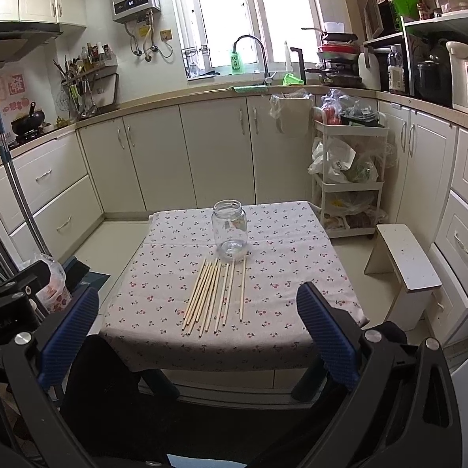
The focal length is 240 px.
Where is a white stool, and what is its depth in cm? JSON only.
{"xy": [402, 267], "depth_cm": 60.6}
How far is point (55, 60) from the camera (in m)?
1.51
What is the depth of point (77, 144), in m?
1.47
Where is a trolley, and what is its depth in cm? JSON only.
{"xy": [346, 175], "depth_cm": 99.7}
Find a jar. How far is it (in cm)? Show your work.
Location: (230, 229)
Edges: (213, 233), (247, 229)
Apparent span = √((247 − 213)² + (233 − 229)²) = 34 px
Physical span ≈ 8.2 cm
Distance = focal length × physical span ÷ apparent span = 240 × 8.2 ÷ 34 = 57.9 cm
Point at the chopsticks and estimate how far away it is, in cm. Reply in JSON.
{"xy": [214, 294], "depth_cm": 48.9}
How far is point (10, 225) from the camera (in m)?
0.98
